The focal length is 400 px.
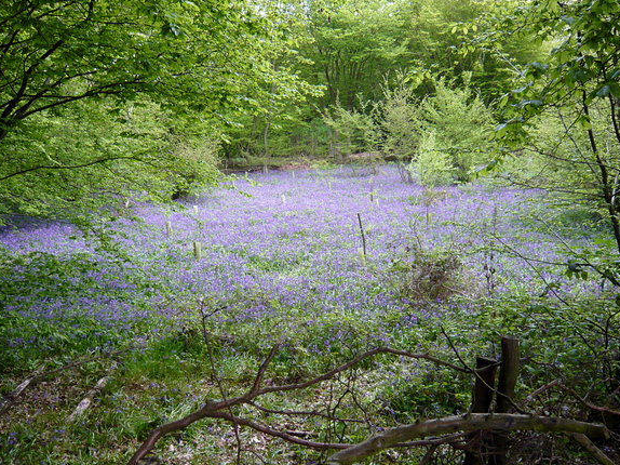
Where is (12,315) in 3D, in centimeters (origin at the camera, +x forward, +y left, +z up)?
(510, 373, -103)

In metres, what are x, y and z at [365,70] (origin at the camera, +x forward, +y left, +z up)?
(40.88, -5.74, 16.65)

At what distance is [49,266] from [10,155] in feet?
5.62

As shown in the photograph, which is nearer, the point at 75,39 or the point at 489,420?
the point at 489,420

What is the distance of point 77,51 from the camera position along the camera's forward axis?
4.21 metres

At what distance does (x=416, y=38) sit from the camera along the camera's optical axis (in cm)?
3528

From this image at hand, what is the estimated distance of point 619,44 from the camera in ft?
7.61

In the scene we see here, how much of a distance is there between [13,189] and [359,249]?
7366 mm

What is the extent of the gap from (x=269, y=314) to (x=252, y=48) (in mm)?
4303

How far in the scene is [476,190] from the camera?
19.6 meters

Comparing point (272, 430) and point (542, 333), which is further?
point (542, 333)

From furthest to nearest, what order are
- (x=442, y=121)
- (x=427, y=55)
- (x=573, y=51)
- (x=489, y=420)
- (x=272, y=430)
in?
(x=427, y=55)
(x=442, y=121)
(x=573, y=51)
(x=489, y=420)
(x=272, y=430)

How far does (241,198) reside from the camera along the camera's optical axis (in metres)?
22.8

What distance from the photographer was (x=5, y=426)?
13.5ft

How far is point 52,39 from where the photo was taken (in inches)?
168

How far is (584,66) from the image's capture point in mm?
2637

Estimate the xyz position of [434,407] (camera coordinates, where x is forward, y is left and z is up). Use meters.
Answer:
(4.07, -1.26, -1.76)

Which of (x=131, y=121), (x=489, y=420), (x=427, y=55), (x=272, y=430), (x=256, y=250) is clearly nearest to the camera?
(x=272, y=430)

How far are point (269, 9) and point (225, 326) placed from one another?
5.20m

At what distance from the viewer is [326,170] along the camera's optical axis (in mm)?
32163

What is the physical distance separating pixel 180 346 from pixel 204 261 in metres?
4.64

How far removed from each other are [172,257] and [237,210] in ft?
26.9

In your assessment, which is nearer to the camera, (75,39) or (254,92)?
(75,39)
